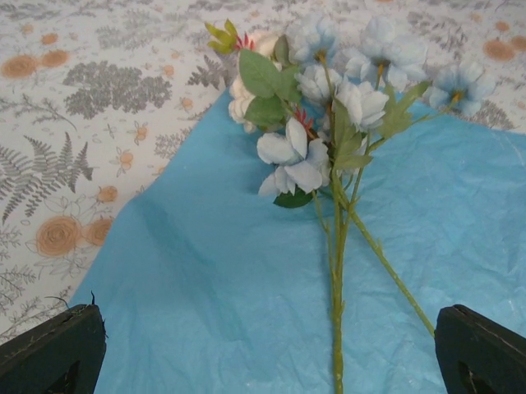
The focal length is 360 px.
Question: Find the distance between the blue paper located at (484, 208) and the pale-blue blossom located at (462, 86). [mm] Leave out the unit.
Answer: 133

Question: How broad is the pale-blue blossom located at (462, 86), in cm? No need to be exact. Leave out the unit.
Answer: 6

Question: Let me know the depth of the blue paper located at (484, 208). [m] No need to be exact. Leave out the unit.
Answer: 0.35

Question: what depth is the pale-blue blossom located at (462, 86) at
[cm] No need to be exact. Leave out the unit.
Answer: 38

